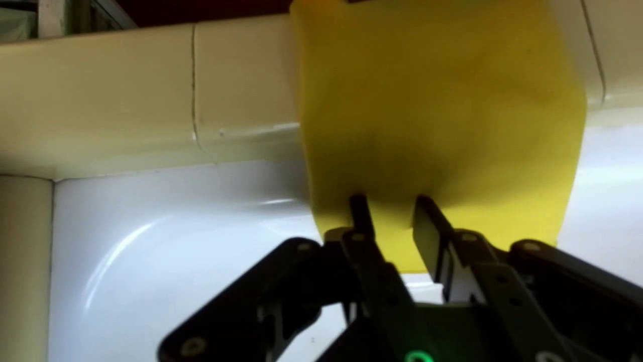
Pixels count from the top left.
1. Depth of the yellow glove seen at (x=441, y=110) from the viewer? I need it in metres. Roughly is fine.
0.13 metres.
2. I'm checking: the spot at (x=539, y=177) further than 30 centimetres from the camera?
Nope.
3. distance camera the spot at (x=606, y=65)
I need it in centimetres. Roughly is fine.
14 centimetres.
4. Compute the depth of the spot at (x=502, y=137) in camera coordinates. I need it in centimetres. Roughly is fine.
14 centimetres.
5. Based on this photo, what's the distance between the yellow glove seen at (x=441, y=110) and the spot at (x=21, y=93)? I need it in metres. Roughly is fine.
0.16 metres.
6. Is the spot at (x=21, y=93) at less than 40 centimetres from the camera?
Yep.
